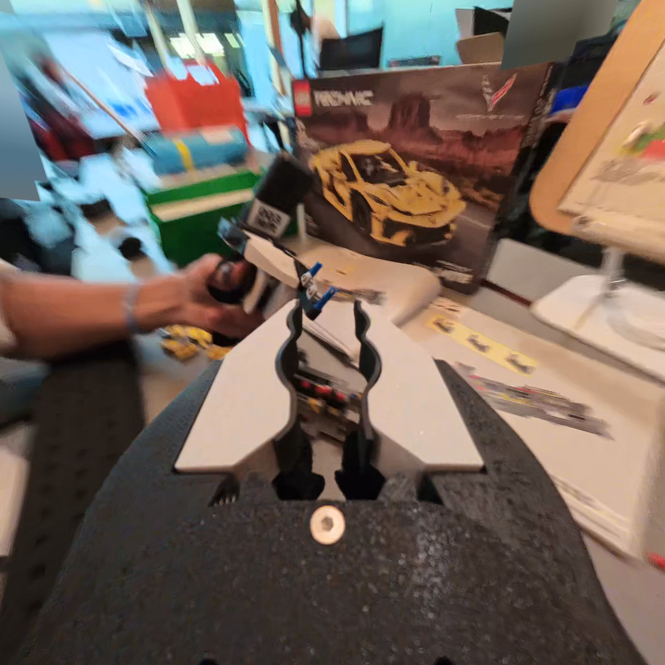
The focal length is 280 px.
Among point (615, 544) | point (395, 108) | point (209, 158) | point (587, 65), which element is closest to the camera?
point (615, 544)

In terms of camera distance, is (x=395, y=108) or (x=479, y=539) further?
(x=395, y=108)

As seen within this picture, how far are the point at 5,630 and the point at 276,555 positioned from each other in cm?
28.3

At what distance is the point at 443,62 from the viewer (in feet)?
11.909

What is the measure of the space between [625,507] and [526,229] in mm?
2208

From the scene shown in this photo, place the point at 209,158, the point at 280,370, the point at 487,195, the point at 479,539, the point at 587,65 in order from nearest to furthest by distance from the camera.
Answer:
the point at 479,539 → the point at 280,370 → the point at 487,195 → the point at 209,158 → the point at 587,65

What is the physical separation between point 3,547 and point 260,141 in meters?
2.116

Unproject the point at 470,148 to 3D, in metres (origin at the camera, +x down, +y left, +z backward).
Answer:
(-0.222, -0.166, -0.335)

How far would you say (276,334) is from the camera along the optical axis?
0.107 m

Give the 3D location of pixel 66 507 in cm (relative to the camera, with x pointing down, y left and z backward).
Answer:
(14.3, 21.7, -22.7)

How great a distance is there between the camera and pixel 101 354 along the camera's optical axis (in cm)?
34.8

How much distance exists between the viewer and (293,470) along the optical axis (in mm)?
241

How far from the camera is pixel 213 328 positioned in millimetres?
276

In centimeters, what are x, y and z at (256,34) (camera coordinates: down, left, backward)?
(-526.9, 134.6, -493.8)

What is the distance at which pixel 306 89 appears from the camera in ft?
1.489

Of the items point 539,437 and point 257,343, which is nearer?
point 257,343

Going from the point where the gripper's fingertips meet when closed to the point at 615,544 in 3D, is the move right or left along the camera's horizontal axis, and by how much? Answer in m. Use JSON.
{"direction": "right", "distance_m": 0.201}

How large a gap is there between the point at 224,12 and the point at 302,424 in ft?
24.335

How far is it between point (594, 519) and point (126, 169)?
5.633ft

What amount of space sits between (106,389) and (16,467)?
10.2cm

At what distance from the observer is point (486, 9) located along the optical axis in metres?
1.385

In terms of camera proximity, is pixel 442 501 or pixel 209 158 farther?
pixel 209 158

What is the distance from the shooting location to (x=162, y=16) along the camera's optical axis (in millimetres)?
4323

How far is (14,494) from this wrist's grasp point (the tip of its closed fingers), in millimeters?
351

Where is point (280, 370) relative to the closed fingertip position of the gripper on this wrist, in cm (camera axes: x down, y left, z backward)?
(2.7, 1.6, 6.1)

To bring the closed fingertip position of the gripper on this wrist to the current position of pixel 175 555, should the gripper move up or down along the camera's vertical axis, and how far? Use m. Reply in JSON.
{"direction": "down", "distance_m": 0.052}

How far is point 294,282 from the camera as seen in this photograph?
0.607 ft
